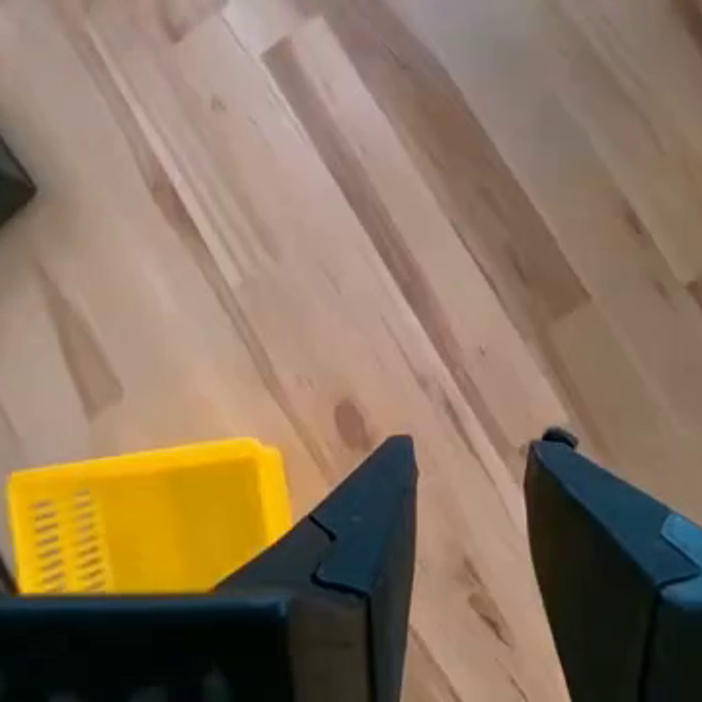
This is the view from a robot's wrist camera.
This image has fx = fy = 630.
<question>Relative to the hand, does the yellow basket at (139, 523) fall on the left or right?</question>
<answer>left</answer>
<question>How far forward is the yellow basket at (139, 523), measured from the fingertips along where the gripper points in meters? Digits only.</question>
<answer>0.231</answer>
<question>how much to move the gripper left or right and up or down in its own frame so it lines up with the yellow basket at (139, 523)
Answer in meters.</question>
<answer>left by 0.179, down by 0.179</answer>
